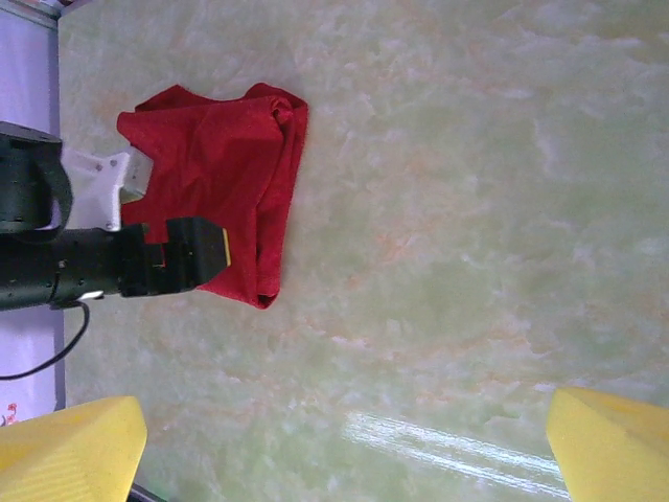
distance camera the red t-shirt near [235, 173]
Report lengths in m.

0.420m

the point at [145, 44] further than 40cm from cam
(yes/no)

yes

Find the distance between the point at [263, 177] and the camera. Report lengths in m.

0.398m

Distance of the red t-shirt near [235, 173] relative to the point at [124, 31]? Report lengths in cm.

32.0cm

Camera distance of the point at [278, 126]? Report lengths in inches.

15.3in

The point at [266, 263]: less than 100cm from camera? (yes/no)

yes

